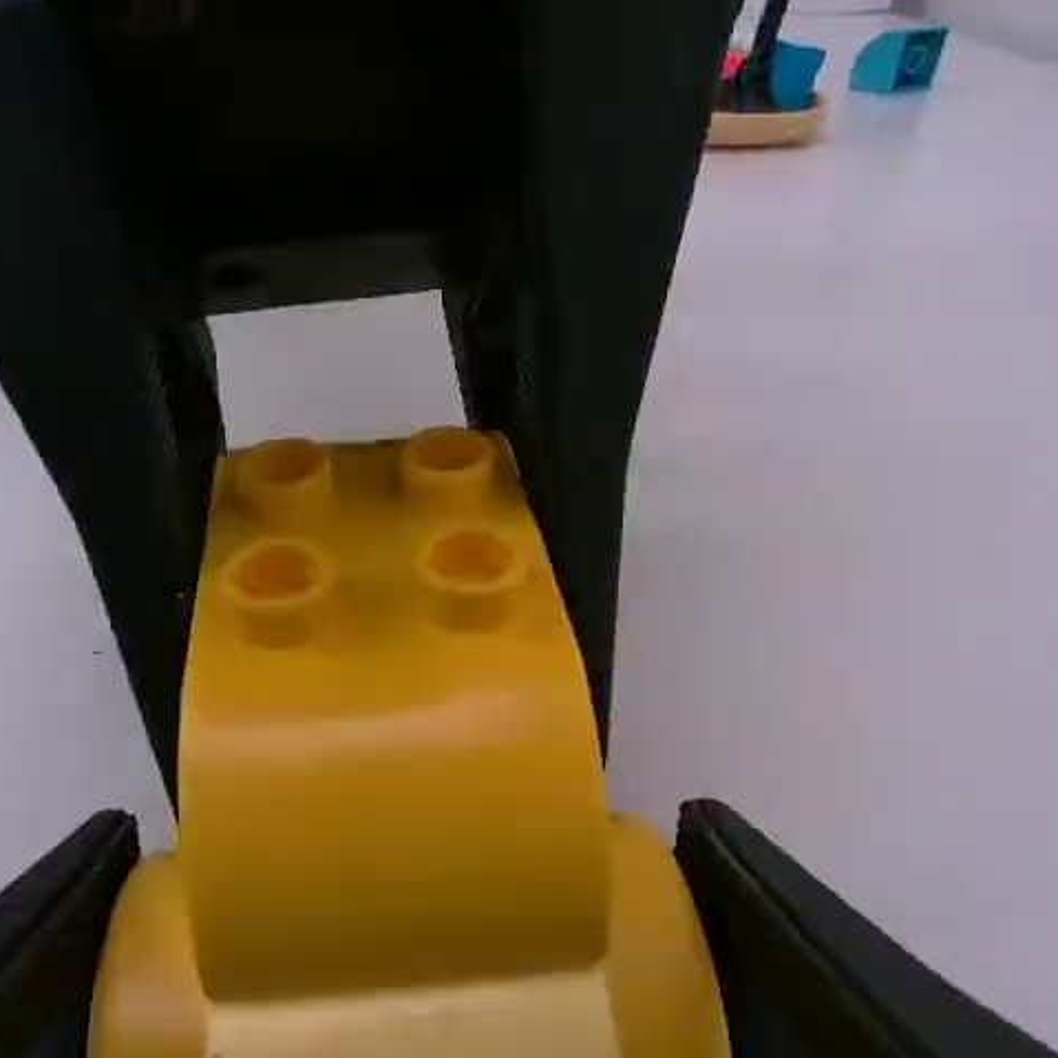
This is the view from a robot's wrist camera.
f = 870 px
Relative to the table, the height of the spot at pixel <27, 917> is 4.3cm.
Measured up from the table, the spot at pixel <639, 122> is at 9.0cm.
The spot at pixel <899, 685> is 0.0cm above the table.
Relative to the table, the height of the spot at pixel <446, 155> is 8.2cm.
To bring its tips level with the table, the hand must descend 2.3cm.
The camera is 11.0cm above the table.
